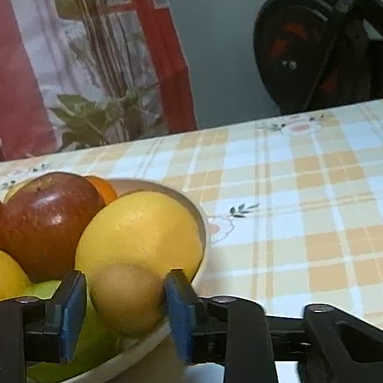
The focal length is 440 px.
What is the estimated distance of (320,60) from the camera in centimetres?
122.1

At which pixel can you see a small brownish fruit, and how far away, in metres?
(127, 297), 0.144 metres

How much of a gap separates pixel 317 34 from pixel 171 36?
1.507 ft

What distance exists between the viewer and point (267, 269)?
0.231 meters

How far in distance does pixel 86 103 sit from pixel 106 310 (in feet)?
2.616

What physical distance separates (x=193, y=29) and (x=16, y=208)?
4.454ft

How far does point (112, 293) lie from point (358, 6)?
1167 millimetres

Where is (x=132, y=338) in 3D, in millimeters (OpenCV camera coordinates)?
(-23, 60, 170)

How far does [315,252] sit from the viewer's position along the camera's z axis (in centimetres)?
23.2

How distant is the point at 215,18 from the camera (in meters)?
1.467

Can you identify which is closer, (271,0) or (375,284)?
(375,284)

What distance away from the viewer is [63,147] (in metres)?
0.873

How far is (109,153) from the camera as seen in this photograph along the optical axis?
447mm

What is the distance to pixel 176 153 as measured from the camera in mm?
403

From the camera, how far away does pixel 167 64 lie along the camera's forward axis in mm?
1013

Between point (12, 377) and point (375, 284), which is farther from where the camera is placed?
point (375, 284)

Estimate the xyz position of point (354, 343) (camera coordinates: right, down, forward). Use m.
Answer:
(0.034, 0.031, 0.082)

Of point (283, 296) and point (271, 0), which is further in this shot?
point (271, 0)
